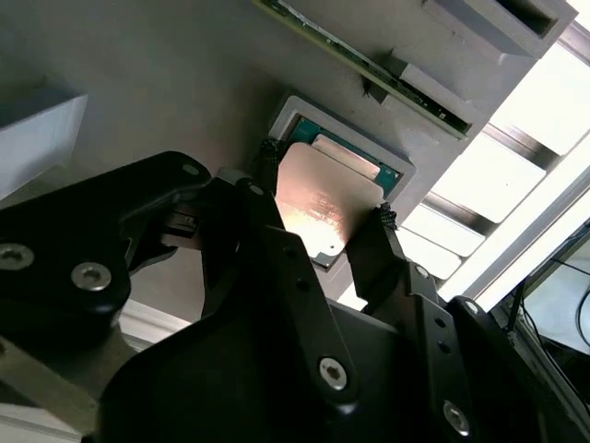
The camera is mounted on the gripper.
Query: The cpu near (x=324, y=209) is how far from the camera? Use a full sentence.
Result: Along the camera's viewing axis, the cpu near (x=324, y=209) is 0.146 meters out.
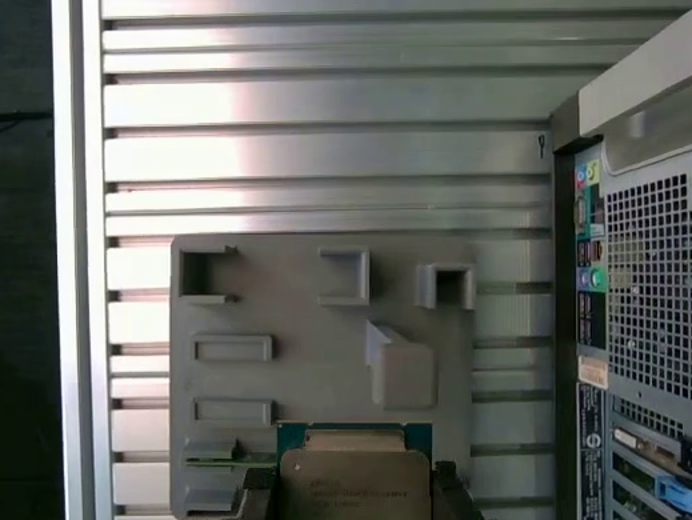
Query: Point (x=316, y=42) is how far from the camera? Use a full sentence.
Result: Along the camera's viewing axis, point (x=316, y=42) is 0.393 meters out.
